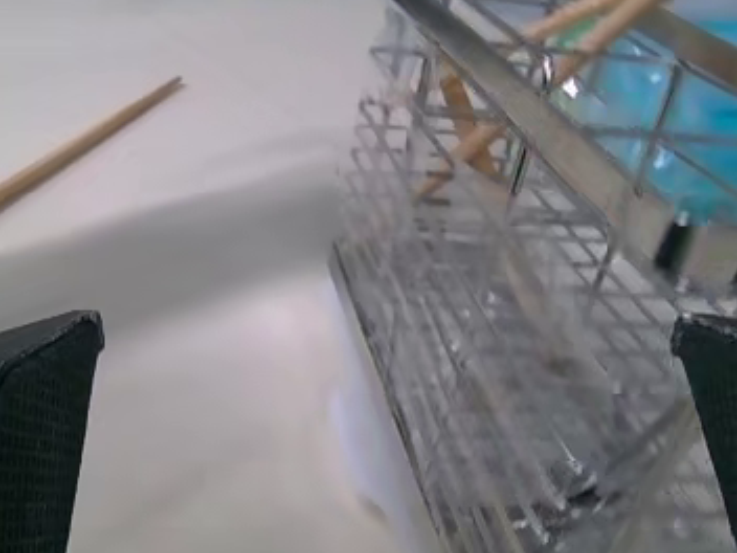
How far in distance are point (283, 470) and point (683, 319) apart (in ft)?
0.600

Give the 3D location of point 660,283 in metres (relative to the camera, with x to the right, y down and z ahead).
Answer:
(0.049, 0.001, 0.147)

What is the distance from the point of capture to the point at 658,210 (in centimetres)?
14.0

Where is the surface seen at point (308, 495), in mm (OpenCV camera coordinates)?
(-19, 70, 262)

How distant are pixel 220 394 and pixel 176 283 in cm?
7.6

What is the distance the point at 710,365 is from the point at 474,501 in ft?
0.438

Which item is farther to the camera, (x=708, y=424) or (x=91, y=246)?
(x=91, y=246)

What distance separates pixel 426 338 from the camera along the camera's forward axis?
0.855ft

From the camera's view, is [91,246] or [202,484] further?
[91,246]

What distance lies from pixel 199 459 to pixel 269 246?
6.02 inches

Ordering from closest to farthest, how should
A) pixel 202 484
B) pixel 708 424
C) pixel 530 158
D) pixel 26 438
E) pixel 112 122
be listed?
pixel 26 438 → pixel 708 424 → pixel 530 158 → pixel 202 484 → pixel 112 122

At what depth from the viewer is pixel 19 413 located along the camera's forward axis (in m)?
0.072

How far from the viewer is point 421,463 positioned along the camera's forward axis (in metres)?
0.255

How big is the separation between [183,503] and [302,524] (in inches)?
1.46

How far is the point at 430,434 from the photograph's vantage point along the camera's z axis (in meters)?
0.253

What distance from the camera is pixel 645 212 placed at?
0.143 meters

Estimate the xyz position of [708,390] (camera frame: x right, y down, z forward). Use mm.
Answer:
(40, 13, 102)

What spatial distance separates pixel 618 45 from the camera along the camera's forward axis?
0.920 ft

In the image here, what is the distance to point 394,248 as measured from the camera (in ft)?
0.957

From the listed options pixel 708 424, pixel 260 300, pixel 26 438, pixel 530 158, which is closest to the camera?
pixel 26 438

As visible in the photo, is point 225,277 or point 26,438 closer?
point 26,438

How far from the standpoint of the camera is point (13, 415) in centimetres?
7.0

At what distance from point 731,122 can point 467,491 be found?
131 mm
